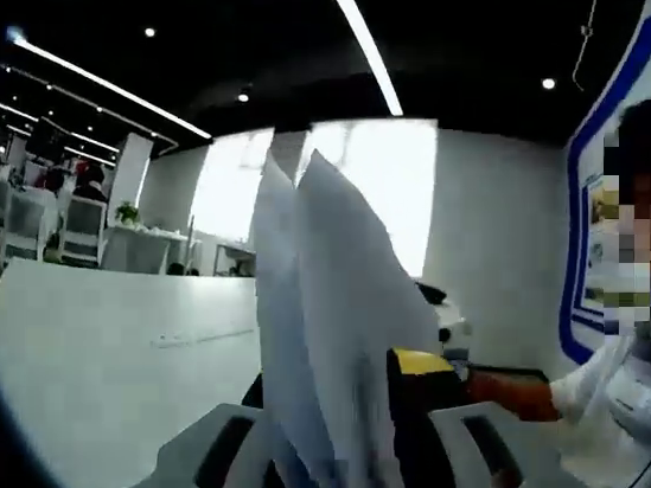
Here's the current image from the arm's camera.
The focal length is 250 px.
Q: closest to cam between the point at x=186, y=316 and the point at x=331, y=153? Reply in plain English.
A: Pretty sure it's the point at x=186, y=316.
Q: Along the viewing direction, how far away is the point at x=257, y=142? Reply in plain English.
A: I'd say 3.74 m.
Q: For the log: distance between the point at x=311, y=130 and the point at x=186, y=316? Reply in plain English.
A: It comes to 3.22 m.
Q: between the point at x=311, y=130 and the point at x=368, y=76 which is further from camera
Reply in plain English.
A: It would be the point at x=311, y=130.
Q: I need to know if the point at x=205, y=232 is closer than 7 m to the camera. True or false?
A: True
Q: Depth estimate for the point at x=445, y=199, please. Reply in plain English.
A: It's 2.36 m away.
